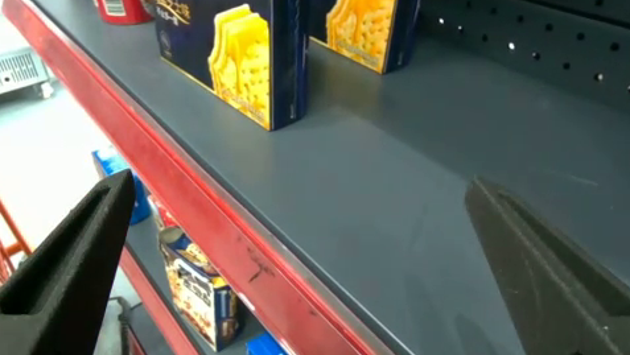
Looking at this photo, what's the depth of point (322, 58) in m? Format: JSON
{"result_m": 0.376}
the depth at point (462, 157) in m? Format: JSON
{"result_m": 0.275}
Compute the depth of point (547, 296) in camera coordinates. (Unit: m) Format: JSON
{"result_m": 0.090}
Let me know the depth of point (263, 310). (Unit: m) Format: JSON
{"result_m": 0.228}
